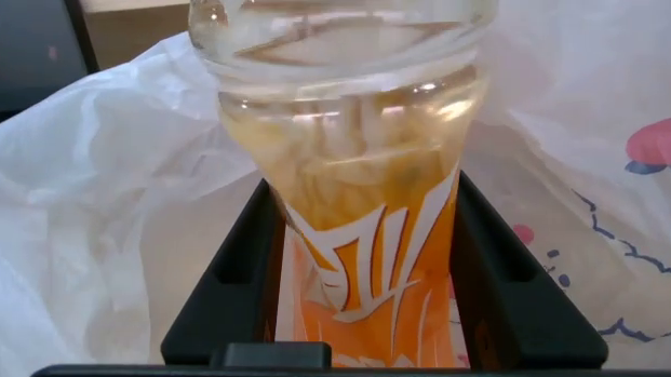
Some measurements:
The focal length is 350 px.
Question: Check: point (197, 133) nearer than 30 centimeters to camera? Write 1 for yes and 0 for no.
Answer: 1

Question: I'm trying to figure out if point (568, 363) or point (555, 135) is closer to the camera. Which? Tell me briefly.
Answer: Point (568, 363) sits closer.

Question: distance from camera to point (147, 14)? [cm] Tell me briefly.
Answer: Somewhere near 27.5 centimeters.

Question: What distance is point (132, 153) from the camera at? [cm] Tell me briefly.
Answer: 13.0 centimeters from the camera.

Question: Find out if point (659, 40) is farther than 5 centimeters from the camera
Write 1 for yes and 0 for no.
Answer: 1

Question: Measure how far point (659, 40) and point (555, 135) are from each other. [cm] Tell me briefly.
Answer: Approximately 5.2 centimeters.

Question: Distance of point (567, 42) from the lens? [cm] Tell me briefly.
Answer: Close to 13.2 centimeters.

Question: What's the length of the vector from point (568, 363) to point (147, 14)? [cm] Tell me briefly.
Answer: I'd say 33.0 centimeters.

